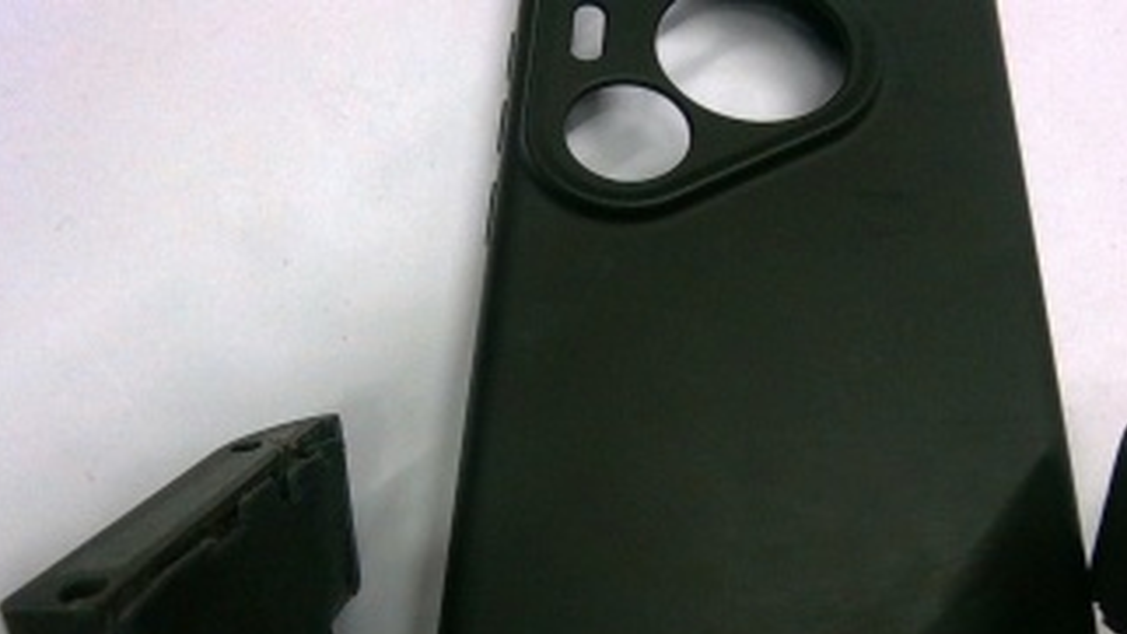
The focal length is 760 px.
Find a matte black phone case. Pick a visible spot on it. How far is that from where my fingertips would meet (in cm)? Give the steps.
Where the fingertips would meet: at (715, 471), depth ~ 11.4 cm
Matte black phone case: at (768, 509), depth ~ 8.3 cm
Forward = object depth - fingertip depth = 8.3 - 11.4 = -3.1 cm
Right of the fingertips ~ 0.3 cm
Down from the fingertips ~ 0.2 cm
Total distance = sqrt(forward**2 + right**2 + down**2) = sqrt((-3.1)**2 + 0.3**2 + 0.2**2) = 3.1 cm
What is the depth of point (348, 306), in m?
0.11
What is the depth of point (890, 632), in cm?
8.1
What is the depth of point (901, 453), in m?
0.09
